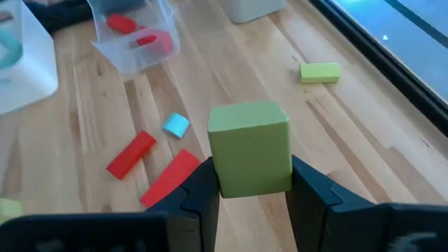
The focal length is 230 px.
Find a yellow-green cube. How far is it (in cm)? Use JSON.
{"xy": [251, 155], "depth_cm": 8.5}
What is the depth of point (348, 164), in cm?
31.0
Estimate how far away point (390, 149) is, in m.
0.315
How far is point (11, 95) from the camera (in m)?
0.377
